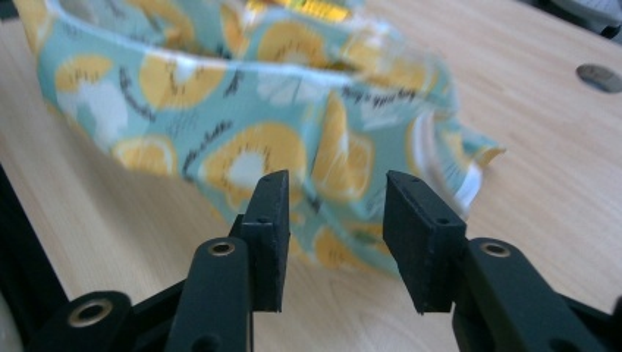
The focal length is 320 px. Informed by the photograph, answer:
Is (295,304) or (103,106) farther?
(295,304)

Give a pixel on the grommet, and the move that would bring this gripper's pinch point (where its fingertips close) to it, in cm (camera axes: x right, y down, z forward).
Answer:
(599, 77), offset (31.1, -11.6, 23.9)

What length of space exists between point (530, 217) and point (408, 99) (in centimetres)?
17.2

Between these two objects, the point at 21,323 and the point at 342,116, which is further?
the point at 21,323

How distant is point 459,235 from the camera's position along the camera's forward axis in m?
0.073

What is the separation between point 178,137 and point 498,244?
14.1 cm

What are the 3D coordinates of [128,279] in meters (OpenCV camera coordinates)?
(-0.122, 0.070, 0.213)

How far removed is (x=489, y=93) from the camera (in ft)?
1.084

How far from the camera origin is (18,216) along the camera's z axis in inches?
9.46

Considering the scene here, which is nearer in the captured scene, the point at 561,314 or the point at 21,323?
the point at 561,314

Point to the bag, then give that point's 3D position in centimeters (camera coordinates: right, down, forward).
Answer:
(242, 96), at (-3.2, -3.8, 15.1)

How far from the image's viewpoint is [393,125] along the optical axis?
6.18 inches

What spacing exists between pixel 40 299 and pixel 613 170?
0.461m

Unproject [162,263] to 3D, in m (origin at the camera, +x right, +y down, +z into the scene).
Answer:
(-0.103, 0.061, 0.220)

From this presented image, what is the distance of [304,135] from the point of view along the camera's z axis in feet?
0.507

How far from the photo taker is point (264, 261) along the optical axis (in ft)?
0.248

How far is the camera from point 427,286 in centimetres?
7.7

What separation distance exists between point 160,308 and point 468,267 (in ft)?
0.211

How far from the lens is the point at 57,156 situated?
0.878ft
